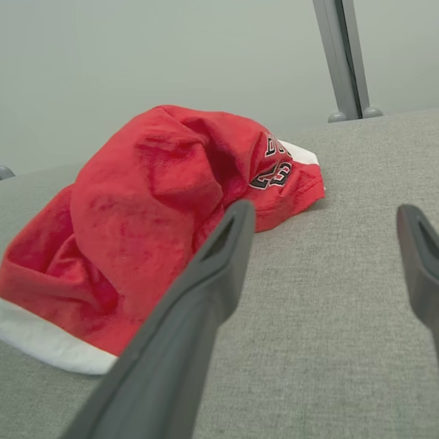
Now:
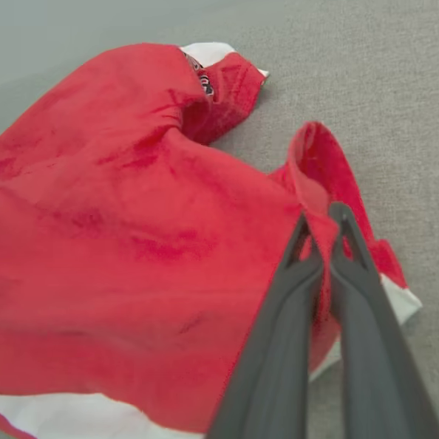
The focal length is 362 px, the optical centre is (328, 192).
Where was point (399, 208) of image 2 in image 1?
hidden
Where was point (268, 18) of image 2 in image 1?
[316, 140]
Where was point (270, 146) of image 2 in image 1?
[316, 230]
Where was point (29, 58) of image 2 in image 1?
[82, 151]
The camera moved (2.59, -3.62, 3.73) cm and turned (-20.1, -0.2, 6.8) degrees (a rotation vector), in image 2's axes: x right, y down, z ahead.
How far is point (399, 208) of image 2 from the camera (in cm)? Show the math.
Match in image 1: hidden, so can't triangulate
Depth by eye ≈ 17.8 cm
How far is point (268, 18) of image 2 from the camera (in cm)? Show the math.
Match in image 1: (316, 140)
Lens distortion: small
Corrected for the turn = (316, 140) rotated by (20.1, 0.2, -6.8) degrees = (301, 0)
Parallax in x = 301 - 268 = 33 px
Pixels from centre = 301 - 328 = -27 px
Depth = (focal length · move right - pixels from centre · move ahead) / parallax = (362 · 2.59 - (-27) · 3.73) / 33 = (937.58 - (-100.71)) / 33 = 1038.29 / 33 = 31.5 cm
